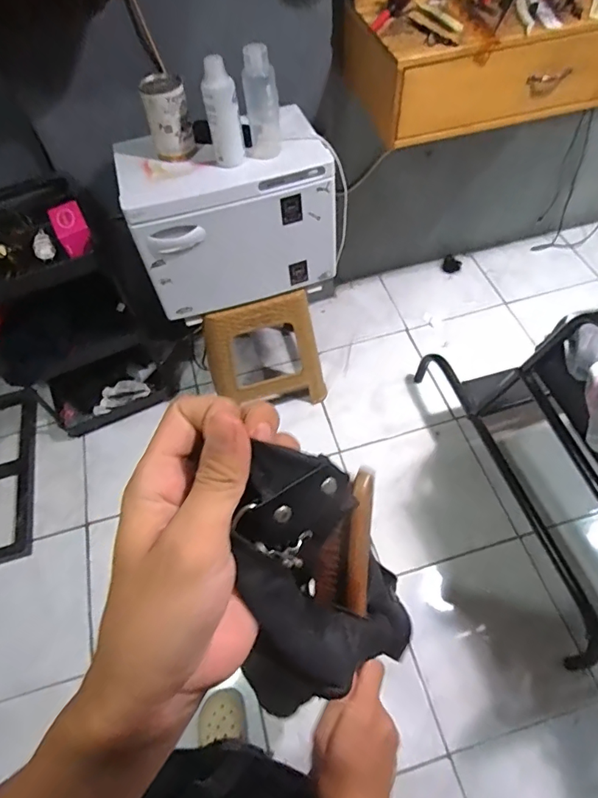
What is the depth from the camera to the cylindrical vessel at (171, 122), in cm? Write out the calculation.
Opposite edges: (157, 73), (180, 161)
Actual span across the view ≈ 19.5 cm
Span in the image = √((180 - 157)² + (161 - 73)²) = 91 px
Focal length ≈ 470 px
Distance from the camera = focal length · actual span / span in the image = 470 · 19.5 / 91 = 100.7 cm
